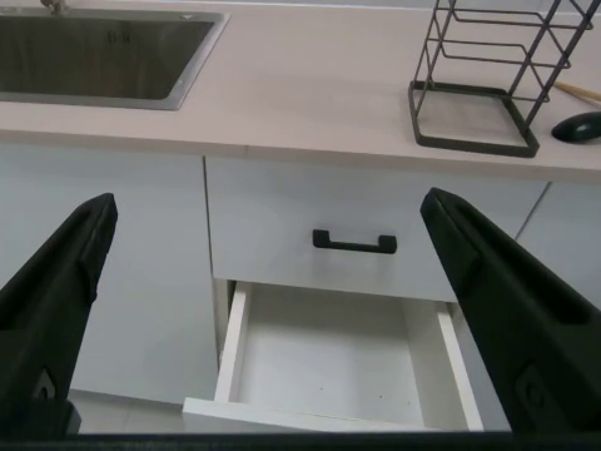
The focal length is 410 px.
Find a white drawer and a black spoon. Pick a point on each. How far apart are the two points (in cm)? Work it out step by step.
White drawer: at (342, 362), depth ≈ 67.3 cm
Black spoon: at (587, 125), depth ≈ 42.3 cm
Gap across the image ≈ 37.8 cm
Depth gap = 67.3 − 42.3 = 25.0 cm
Total distance = √(gap across the image² + depth gap²) = √(37.8² + 25.0²) = 45.3 cm
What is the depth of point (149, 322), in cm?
66.7
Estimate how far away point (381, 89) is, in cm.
52.6
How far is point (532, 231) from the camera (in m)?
0.469
